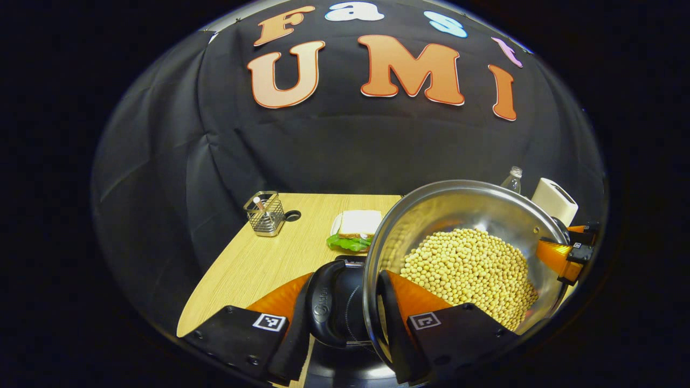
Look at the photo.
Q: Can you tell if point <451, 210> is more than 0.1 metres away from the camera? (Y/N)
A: Y
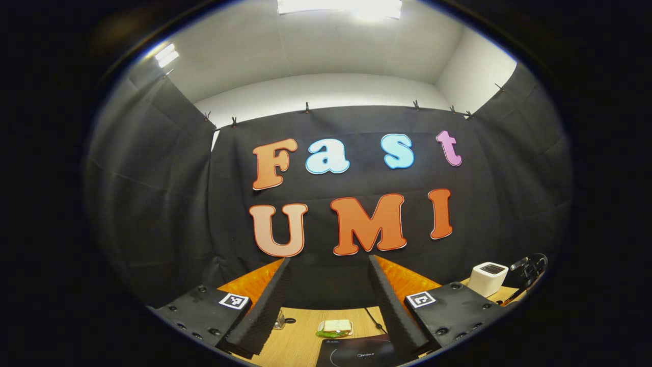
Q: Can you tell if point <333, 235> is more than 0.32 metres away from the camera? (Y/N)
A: Y
